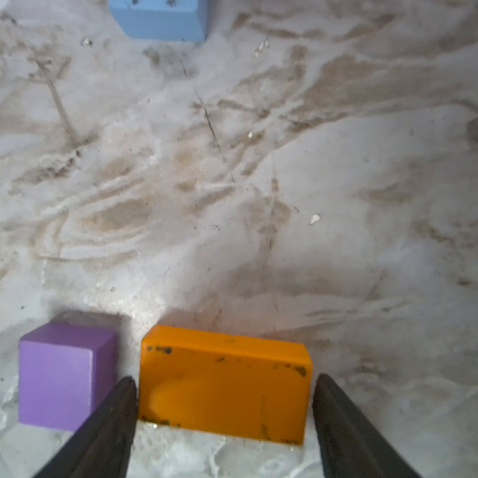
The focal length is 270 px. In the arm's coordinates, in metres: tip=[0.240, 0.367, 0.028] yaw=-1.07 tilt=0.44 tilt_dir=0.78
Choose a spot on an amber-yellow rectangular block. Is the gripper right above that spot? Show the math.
Amber-yellow rectangular block: pixel (222, 355)
Where the gripper would land: (223, 390)
Offset right in the image: about 0.001 m
Offset up in the image: about 0.014 m
Image right, in the arm's axes = (cos(yaw), sin(yaw)) = (cos(-1.07), sin(-1.07)) = (0.480, -0.877)
Image up, in the arm's axes = (-sin(yaw), cos(yaw)) = (0.877, 0.480)
Move = offset right * image right + offset up * image up = 0.001 * (0.480, -0.877) + 0.014 * (0.877, 0.480) = (0.013, 0.006) m
Goal = tip + move = (0.240, 0.367) + (0.013, 0.006) = (0.253, 0.373) m
Distance to move = sqrt(0.013^2 + 0.006^2) = 0.014 m
Lined up (within 0.02 m)? 0.014 < 0.02, so yes
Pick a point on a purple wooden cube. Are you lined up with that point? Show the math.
Purple wooden cube: pixel (61, 373)
Where the gripper would land: (223, 390)
Offset right in the image: about -0.056 m
Offset up in the image: about 0.006 m
Image right, in the arm's axes = (cos(yaw), sin(yaw)) = (cos(-1.07), sin(-1.07)) = (0.480, -0.877)
Image up, in the arm's axes = (-sin(yaw), cos(yaw)) = (0.877, 0.480)
Move = offset right * image right + offset up * image up = -0.056 * (0.480, -0.877) + 0.006 * (0.877, 0.480) = (-0.022, 0.052) m
Goal = tip + move = (0.240, 0.367) + (-0.022, 0.052) = (0.218, 0.419) m
Distance to move = sqrt((-0.022)^2 + 0.052^2) = 0.056 m
Lined up (within 0.02 m)? 0.056 >= 0.02, so no
